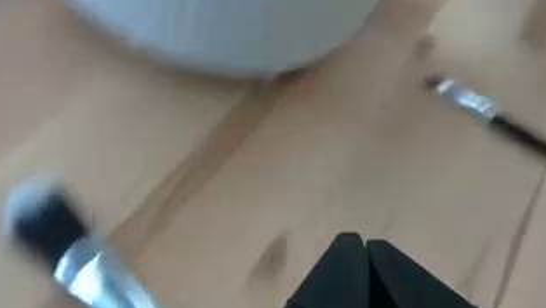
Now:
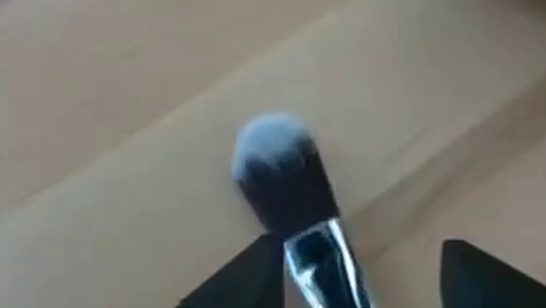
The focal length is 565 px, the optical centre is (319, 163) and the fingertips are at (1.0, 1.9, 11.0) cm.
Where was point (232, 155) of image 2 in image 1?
[5, 217]
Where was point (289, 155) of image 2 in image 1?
[43, 207]
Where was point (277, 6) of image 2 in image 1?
[13, 117]
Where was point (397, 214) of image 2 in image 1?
[141, 228]
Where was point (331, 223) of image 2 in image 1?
[88, 244]
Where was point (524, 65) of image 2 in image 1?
[196, 123]
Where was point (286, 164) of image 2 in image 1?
[42, 213]
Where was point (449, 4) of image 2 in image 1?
[136, 95]
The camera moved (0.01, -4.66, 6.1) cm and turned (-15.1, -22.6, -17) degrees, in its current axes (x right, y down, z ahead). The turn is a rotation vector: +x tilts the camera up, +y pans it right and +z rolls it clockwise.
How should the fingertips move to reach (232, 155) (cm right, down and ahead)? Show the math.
Same point in image 1: (5, 217)
Lens distortion: small
Corrected for the turn = (5, 217) rotated by (15.1, 22.6, 17) degrees = (268, 15)
Disparity in y = 15 - 155 = -140 px
Pixels from centre = 15 - 163 = -148 px
Depth = (focal length * move down - pixels from centre * move ahead) / disparity = (565 * (-4.66) - (-148) * 6.1) / (-140) = (-2632.9 - (-902.8)) / (-140) = -1730.1 / (-140) = 12.4 cm
Right of the camera = (x - centre x) * depth / focal length = (232 - 319) * 12.4 / 565 = -1.9 cm
Down from the camera = (y - centre y) * depth / focal length = (155 - 163) * 12.4 / 565 = -0.2 cm
Offset = (right, down, depth) - fingertips = (-1.9, -0.2, 12.4) - (1.0, 1.9, 11.0) = (-2.9, -2.1, 1.4) cm
Between the fingers? no
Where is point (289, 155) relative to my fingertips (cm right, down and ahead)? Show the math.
Same point in image 1: (43, 207)
Lens distortion: small
Corrected for the turn = (43, 207) rotated by (15.1, 22.6, 17) degrees = (300, 15)
Disparity in y = 15 - 155 = -140 px
Pixels from centre = 15 - 163 = -148 px
Depth = (focal length * move down - pixels from centre * move ahead) / disparity = (565 * (-4.66) - (-148) * 6.1) / (-140) = (-2632.9 - (-902.8)) / (-140) = -1730.1 / (-140) = 12.4 cm
Right of the camera = (x - centre x) * depth / focal length = (289 - 319) * 12.4 / 565 = -0.7 cm
Down from the camera = (y - centre y) * depth / focal length = (155 - 163) * 12.4 / 565 = -0.2 cm
Offset = (right, down, depth) - fingertips = (-0.7, -0.2, 12.4) - (1.0, 1.9, 11.0) = (-1.7, -2.1, 1.4) cm
Between the fingers? no
